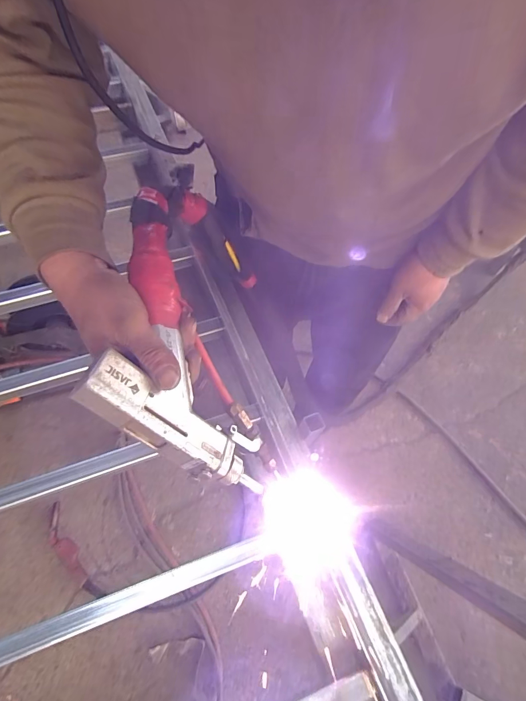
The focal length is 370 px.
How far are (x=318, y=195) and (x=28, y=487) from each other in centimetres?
39.8

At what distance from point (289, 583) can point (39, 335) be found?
1.04 m

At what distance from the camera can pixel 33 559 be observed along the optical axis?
1.03 m

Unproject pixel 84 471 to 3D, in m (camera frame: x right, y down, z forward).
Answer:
(-0.186, 0.127, 0.360)

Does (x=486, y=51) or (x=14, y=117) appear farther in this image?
(x=14, y=117)

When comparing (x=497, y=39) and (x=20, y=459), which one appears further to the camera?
(x=20, y=459)

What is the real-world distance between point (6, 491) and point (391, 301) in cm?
54.2

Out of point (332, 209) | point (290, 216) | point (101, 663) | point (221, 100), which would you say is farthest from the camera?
point (101, 663)

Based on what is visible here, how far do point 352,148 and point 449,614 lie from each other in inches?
49.29

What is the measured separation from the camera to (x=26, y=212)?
29.7cm

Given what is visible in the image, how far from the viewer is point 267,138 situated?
0.30m

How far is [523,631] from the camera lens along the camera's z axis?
0.58m

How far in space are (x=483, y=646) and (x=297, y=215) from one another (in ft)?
4.16

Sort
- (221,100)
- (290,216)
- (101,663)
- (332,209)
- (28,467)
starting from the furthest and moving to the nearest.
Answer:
(28,467), (101,663), (290,216), (332,209), (221,100)

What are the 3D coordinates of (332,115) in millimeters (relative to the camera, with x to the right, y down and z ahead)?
(44, -154, 260)

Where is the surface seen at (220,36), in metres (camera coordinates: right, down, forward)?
(-0.028, -0.189, 0.236)

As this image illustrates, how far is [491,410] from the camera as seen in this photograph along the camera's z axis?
53.59 inches

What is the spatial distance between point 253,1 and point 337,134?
0.294ft

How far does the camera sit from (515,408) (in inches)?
55.80

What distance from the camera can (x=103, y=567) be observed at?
3.339 ft

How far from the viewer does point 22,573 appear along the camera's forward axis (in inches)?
39.79

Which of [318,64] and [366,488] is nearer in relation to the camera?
[318,64]

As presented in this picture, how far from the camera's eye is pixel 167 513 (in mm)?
1102
